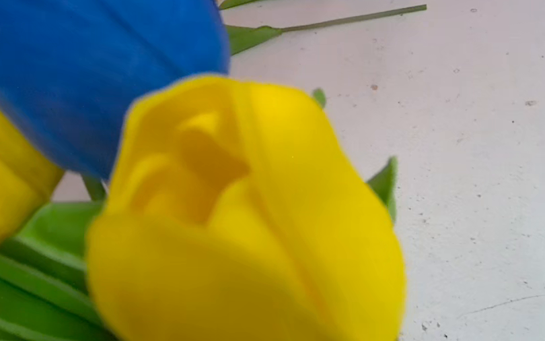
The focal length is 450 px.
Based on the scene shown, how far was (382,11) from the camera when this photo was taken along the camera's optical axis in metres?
0.491

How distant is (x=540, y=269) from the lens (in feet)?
0.997

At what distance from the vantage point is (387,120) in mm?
413

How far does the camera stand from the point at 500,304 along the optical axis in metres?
0.302

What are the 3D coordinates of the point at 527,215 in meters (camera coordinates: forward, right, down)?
(0.324, 0.182, 0.029)

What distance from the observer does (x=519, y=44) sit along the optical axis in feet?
1.319

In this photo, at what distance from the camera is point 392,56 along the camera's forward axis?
45.3cm

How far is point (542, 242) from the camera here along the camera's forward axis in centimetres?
31.2

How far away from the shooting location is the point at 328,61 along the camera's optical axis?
0.484 meters

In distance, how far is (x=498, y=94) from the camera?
384mm
